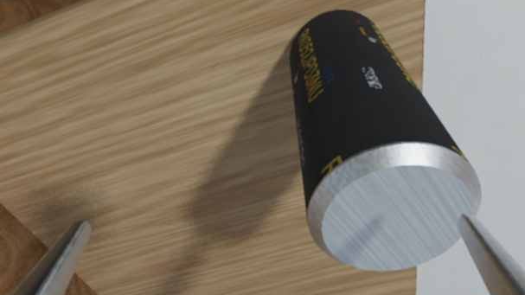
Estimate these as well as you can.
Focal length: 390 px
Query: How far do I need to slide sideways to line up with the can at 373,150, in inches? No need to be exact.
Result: My estimate is 1 in to the right.
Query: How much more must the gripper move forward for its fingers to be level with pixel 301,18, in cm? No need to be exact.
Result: Around 15 cm to go.
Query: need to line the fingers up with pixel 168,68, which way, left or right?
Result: The answer is left.
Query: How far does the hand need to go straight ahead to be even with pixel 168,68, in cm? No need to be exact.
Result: Something like 15 cm.
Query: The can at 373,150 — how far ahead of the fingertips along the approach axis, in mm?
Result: Estimated 24 mm.
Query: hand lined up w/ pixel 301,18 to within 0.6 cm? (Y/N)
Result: N
